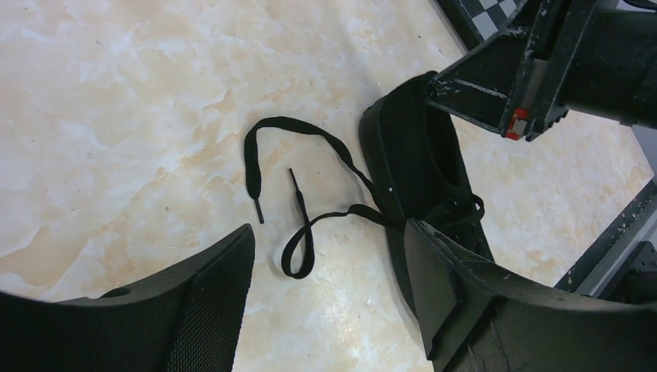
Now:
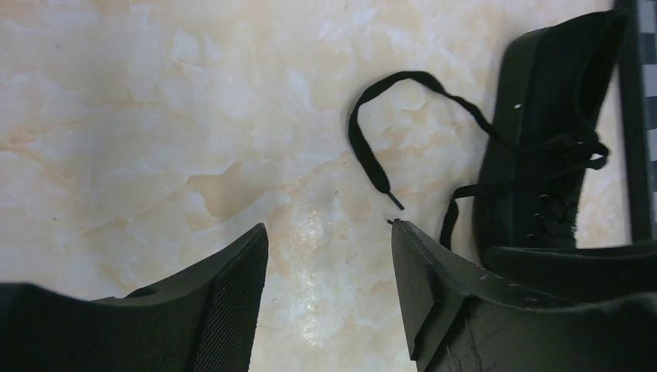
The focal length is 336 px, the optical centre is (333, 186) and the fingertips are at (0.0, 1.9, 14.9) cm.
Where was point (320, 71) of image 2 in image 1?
[97, 110]
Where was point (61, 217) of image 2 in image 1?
out of view
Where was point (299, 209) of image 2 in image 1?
[134, 239]
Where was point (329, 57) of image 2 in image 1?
[100, 94]
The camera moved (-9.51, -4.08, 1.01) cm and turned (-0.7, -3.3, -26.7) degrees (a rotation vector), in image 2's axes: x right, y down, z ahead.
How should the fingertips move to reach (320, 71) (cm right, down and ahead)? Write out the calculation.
In image 1: (97, 110)
Lens distortion: small
Without the rotation = (97, 110) rotated by (0.7, 3.3, 26.7) degrees = (181, 18)
Parallax in x = 181 - 320 = -139 px
Pixels from centre = 181 - 333 = -152 px
Depth = (focal length × move right - pixels from centre × move ahead) / parallax = (336 × (-9.51) - (-152) × 1.01) / (-139) = (-3195.36 - (-153.52)) / (-139) = -3041.84 / (-139) = 21.9 cm
Right of the camera = (x - centre x) × depth / focal length = (320 - 333) × 21.9 / 336 = -0.8 cm
Down from the camera = (y - centre y) × depth / focal length = (71 - 186) × 21.9 / 336 = -7.5 cm
From the fingertips = (right, down, depth) - fingertips = (-0.8, -7.5, 21.9) - (0.0, 1.9, 14.9) = (-0.8, -9.4, 7.0) cm
Between the fingers? no
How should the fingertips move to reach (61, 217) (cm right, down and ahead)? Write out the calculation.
In image 1: out of view, so can't triangulate
Estimated depth ≈ 15.4 cm
Right of the camera ≈ -12.7 cm
Down from the camera ≈ 1.5 cm
From the fingertips = (right, down, depth) - fingertips = (-12.7, 1.5, 15.4) - (0.0, 1.9, 14.9) = (-12.7, -0.4, 0.5) cm
Between the fingers? no
